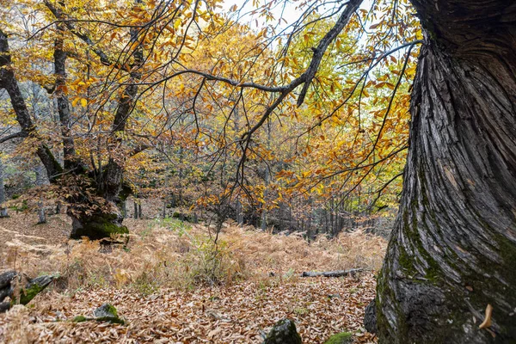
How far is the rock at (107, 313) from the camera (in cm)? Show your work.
Edge pixels: (93, 315), (124, 320)
Physical span: about 36.6 cm
Apparent span = sqrt((124 - 93)^2 + (320 - 315)^2) = 31 px
Focal length: about 270 px
Depth = focal length * physical span / apparent span = 270 * 36.6 / 31 = 318.8 cm
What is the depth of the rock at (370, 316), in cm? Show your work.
Edge pixels: (372, 299), (373, 333)
Physical span: about 35.5 cm
Apparent span = sqrt((373 - 372)^2 + (333 - 299)^2) = 34 px
Depth = focal length * physical span / apparent span = 270 * 35.5 / 34 = 281.9 cm
